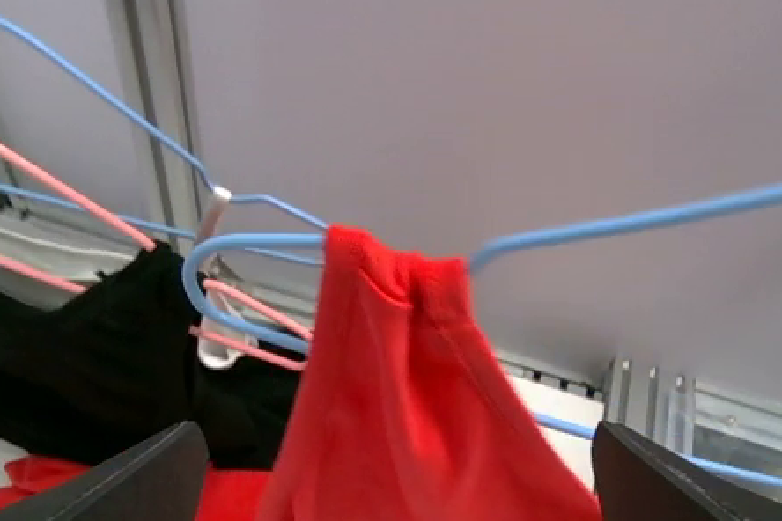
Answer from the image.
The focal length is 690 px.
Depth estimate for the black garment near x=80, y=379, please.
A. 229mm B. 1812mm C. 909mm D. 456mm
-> D
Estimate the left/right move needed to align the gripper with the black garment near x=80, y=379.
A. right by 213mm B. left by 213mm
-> B
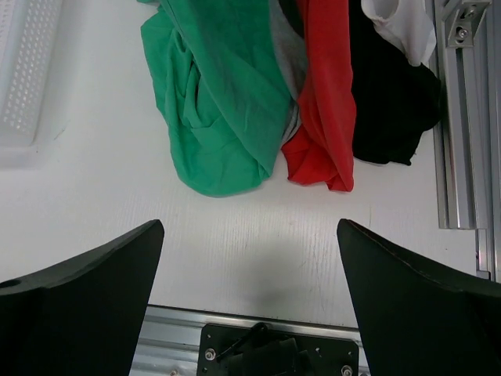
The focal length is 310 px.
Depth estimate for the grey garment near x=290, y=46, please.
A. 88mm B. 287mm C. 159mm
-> B
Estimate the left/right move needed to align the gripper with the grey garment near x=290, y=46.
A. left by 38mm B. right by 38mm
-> B
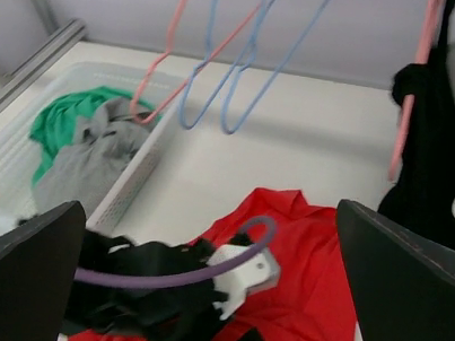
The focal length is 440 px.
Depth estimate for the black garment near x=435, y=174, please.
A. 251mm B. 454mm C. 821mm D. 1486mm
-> B
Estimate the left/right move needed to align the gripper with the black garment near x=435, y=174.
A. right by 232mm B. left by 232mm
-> A
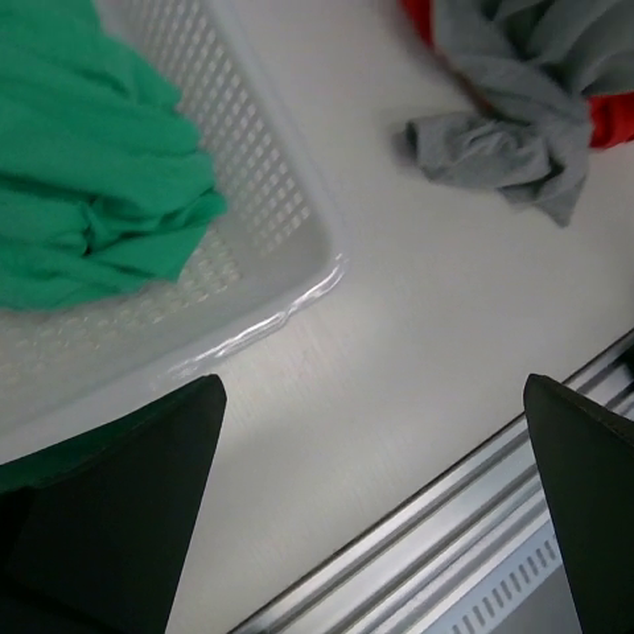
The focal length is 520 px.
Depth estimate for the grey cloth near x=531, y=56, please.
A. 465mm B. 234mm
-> A
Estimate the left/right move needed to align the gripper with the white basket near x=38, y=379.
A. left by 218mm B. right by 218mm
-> A
